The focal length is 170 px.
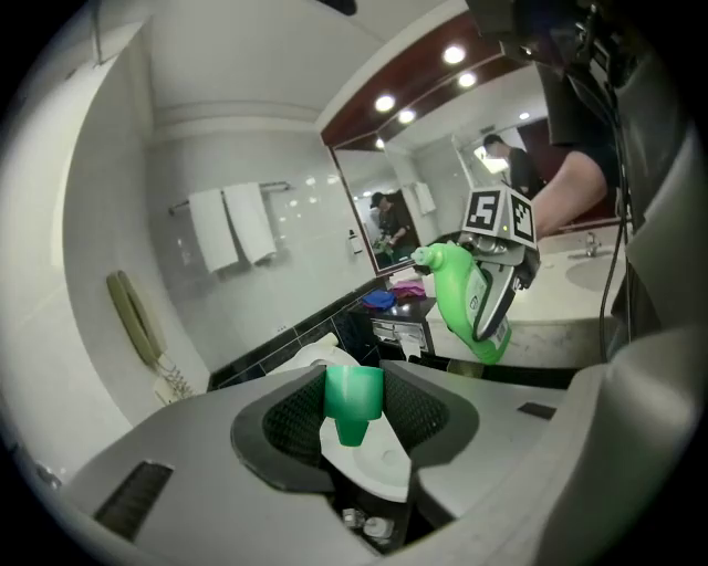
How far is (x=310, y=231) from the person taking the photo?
0.949m

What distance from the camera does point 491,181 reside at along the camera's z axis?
5.187 feet

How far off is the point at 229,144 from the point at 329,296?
107.7 centimetres

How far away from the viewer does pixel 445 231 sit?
7.097ft

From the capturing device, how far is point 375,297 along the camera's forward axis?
95.3 centimetres

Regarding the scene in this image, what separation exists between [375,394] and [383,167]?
1450 mm

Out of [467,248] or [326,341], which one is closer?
[467,248]

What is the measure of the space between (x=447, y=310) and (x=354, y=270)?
3.127 feet

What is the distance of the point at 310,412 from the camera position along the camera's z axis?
0.081 m

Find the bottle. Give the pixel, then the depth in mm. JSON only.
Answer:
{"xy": [465, 292], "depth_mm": 174}

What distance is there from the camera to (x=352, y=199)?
1.150m

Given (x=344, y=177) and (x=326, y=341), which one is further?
(x=344, y=177)

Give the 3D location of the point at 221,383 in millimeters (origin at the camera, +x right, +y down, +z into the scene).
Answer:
(-598, 476, 587)

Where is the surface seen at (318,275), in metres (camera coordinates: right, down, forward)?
(-0.192, -0.028, 0.958)

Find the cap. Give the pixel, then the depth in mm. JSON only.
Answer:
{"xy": [354, 399], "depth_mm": 90}

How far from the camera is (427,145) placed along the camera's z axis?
6.063ft

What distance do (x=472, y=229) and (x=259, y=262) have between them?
84.0 centimetres

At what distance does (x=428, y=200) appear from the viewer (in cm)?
193.1

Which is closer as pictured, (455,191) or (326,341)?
(326,341)
